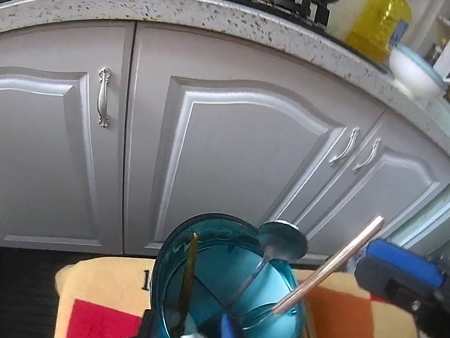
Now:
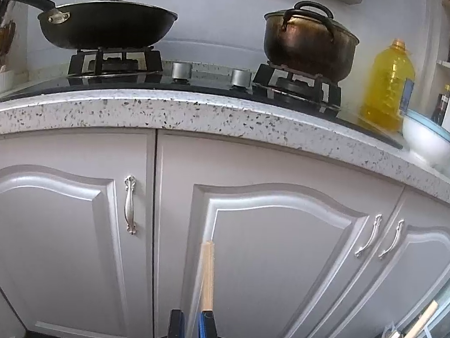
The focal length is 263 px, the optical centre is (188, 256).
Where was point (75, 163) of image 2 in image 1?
[48, 60]
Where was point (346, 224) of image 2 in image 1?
[323, 132]
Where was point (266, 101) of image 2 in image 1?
[252, 6]
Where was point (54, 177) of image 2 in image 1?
[25, 77]
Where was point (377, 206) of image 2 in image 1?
[355, 120]
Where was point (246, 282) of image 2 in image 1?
[219, 178]
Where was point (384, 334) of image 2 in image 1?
hidden
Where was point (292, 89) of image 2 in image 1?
[278, 3]
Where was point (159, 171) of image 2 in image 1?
[136, 63]
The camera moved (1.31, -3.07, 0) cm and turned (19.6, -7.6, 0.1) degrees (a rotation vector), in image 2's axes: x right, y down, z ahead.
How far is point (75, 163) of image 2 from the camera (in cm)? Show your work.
In image 1: (48, 60)
Lens distortion: too large to triangulate
Estimated depth ≈ 35.4 cm
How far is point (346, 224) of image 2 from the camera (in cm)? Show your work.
In image 1: (323, 132)
Lens distortion: too large to triangulate
Estimated depth ≈ 41.3 cm
